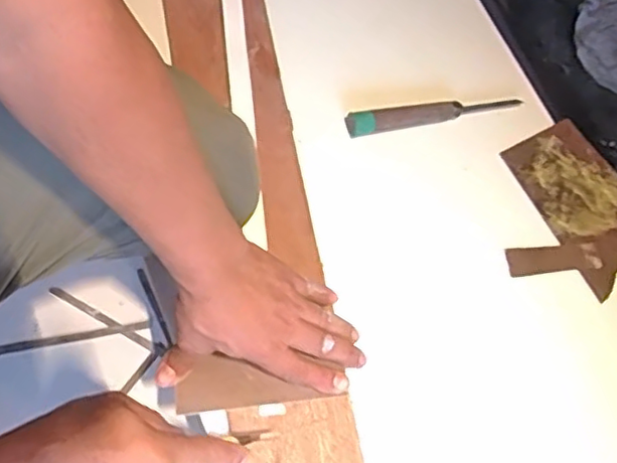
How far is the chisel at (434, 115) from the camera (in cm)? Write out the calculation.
Opposite edges: (347, 129), (521, 100)
Real size: about 18.9 cm
Size in pixels = sqrt((521 - 347)^2 + (129 - 100)^2) = 176 px
Focal length: about 640 px
Distance from the camera = focal length * real size / size in pixels = 640 * 18.9 / 176 = 68.7 cm
